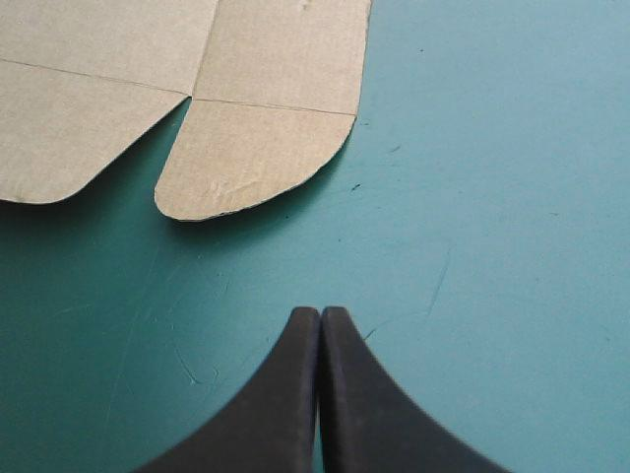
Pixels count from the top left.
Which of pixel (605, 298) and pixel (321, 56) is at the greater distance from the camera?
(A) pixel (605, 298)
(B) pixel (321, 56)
(B)
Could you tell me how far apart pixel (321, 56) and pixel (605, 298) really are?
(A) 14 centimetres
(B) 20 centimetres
(B)
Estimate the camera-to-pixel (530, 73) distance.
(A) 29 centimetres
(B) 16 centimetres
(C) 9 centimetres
(A)
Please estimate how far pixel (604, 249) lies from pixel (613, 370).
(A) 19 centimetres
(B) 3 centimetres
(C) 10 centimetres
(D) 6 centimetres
(D)
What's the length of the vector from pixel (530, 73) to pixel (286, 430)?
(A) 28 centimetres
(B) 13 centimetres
(A)
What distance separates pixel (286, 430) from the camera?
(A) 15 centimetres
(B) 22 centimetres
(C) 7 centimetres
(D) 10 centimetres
(C)
